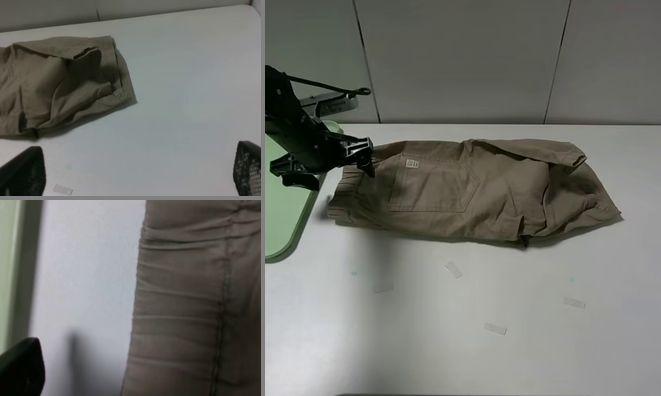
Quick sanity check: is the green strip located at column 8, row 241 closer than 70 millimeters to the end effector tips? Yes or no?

no

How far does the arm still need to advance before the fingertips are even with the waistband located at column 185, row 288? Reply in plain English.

That'd be 12 millimeters.

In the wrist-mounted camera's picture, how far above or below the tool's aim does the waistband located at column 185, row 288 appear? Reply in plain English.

Looks like 26 millimeters up.

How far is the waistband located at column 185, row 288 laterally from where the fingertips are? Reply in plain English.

12 millimeters right to line up with the waistband located at column 185, row 288.

